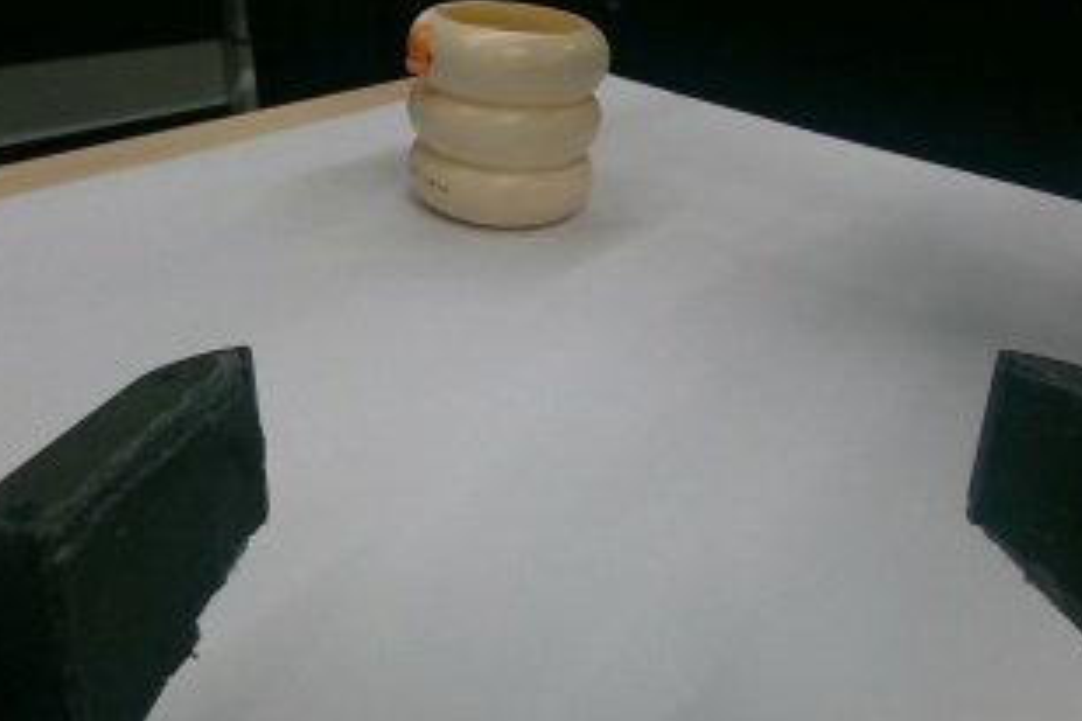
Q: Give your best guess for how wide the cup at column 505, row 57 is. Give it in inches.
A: 3.8 in.
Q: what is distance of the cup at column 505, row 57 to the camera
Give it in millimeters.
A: 352 mm.
